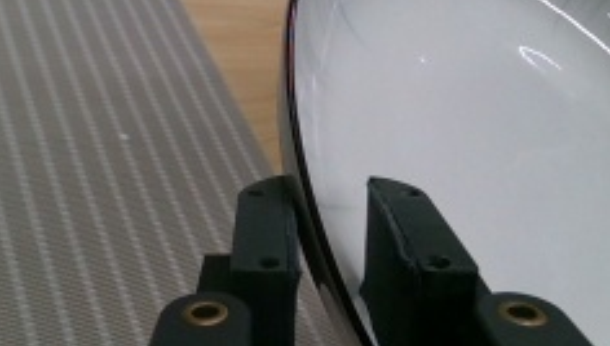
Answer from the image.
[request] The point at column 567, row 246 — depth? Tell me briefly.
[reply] I'd say 6.3 in.
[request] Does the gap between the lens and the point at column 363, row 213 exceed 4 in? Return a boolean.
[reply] true
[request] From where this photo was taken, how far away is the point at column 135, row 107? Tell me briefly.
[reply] Roughly 11.6 in.
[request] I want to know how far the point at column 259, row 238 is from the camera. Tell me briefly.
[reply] 3.3 in from the camera.
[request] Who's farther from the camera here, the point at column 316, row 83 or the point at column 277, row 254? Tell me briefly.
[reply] The point at column 316, row 83 is further away.
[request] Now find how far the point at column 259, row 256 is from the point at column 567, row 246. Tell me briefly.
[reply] Around 4.5 in.
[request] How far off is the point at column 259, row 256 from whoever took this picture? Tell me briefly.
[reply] It's 3.1 in away.
